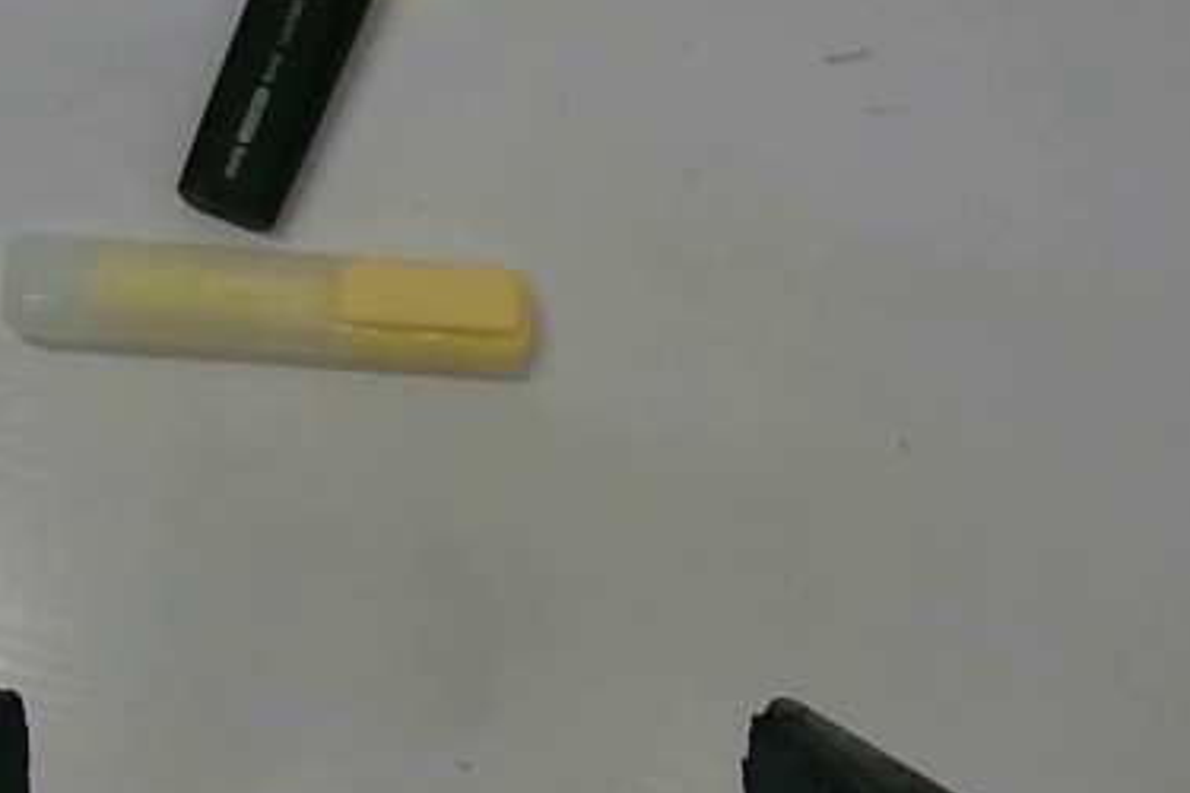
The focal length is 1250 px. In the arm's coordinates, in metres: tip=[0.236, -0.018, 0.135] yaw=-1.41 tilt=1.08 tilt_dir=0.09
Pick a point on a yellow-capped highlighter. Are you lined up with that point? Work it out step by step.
Yellow-capped highlighter: pixel (80, 296)
Where the gripper would land if lowered straight down: (326, 768)
Offset right in the image ~ -0.058 m
Offset up in the image ~ 0.103 m
Image right, in the arm's axes = (cos(yaw), sin(yaw)) = (cos(-1.41), sin(-1.41)) = (0.160, -0.987)
Image up, in the arm's axes = (-sin(yaw), cos(yaw)) = (0.987, 0.160)
Move = offset right * image right + offset up * image up = -0.058 * (0.160, -0.987) + 0.103 * (0.987, 0.160) = (0.092, 0.074) m
Target = tip + move = (0.236, -0.018) + (0.092, 0.074) = (0.328, 0.056) m
Distance to move = sqrt(0.092**2 + 0.074**2) = 0.118 m
Lined up (within 0.02 m)? 0.118 >= 0.02, so no
